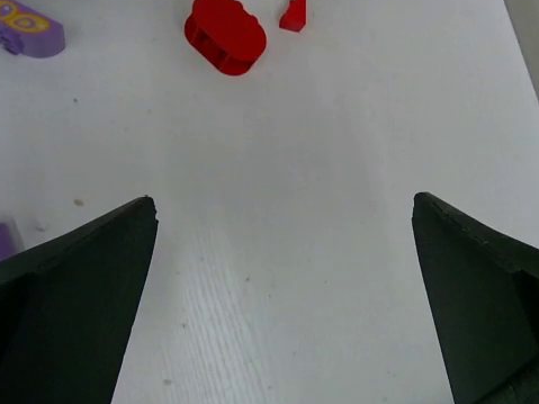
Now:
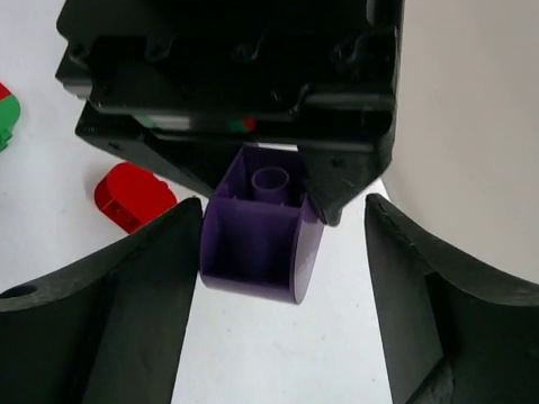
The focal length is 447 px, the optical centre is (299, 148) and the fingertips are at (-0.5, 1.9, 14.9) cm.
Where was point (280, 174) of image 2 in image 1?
out of view
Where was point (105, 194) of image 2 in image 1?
[191, 23]
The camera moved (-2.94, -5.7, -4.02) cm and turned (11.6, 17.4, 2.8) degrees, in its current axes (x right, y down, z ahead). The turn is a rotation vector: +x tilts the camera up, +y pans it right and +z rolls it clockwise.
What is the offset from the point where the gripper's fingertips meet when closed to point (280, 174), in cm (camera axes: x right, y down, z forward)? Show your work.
In image 1: out of view, so can't triangulate
Estimated depth ~ 16.0 cm
Right of the camera = (x - centre x) * depth / focal length = (280 - 299) * 16.0 / 447 = -0.7 cm
Down from the camera = (y - centre y) * depth / focal length = (174 - 148) * 16.0 / 447 = 0.9 cm
From the fingertips = (right, down, depth) - fingertips = (-0.7, 0.9, 16.0) - (-0.5, 1.9, 14.9) = (-0.2, -1.0, 1.1) cm
Would closing now pinch that exact spot? maybe
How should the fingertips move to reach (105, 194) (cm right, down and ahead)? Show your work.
In image 1: (191, 23)
Lens distortion: small
Corrected for the turn = (191, 23) rotated by (-11.6, -17.4, -2.8) degrees = (33, 117)
Parallax in y = 117 - 194 = -77 px
Pixels from centre = 117 - 148 = -31 px
Depth = (focal length * move down - pixels from centre * move ahead) / parallax = (447 * (-5.7) - (-31) * (-4.02)) / (-77) = (-2547.9 - 124.62) / (-77) = -2672.52 / (-77) = 34.7 cm
Right of the camera ~ -15.3 cm
Down from the camera ~ 3.6 cm
From the fingertips = (right, down, depth) - fingertips = (-15.3, 3.6, 34.7) - (-0.5, 1.9, 14.9) = (-14.8, 1.7, 19.8) cm
Would closing now pinch that exact spot? no
